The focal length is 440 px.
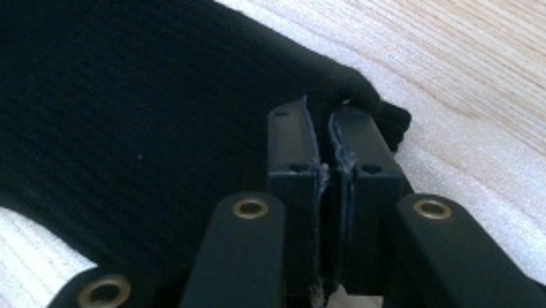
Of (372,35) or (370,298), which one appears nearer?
(370,298)

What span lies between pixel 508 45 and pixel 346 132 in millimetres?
77

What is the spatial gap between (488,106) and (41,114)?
0.400 feet

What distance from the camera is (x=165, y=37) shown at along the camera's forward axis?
12.2 cm

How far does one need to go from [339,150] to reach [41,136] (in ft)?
0.24

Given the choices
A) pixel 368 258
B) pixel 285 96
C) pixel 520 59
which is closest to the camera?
pixel 368 258

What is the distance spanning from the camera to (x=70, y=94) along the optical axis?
0.375 feet

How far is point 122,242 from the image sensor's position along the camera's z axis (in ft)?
0.31

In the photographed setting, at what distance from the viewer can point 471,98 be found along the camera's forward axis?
127 millimetres

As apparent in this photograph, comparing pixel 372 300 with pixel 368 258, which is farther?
pixel 372 300

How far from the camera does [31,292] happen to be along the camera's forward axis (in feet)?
0.39

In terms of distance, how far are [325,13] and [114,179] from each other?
84 mm

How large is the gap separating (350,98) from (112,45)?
0.07 meters

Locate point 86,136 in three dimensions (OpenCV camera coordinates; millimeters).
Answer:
(-45, -4, 106)

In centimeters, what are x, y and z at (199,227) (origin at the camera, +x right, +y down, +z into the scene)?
(-1.6, 1.6, 9.5)

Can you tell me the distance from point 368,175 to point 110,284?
1.68 inches

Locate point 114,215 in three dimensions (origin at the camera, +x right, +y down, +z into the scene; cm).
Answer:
(-3.4, 1.3, 9.7)

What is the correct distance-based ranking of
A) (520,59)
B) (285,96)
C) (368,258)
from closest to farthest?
(368,258), (285,96), (520,59)

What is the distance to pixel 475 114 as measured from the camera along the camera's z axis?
0.413 feet

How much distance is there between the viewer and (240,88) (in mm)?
111

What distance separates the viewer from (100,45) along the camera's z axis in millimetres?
123

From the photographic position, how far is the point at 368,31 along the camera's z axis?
0.14 m
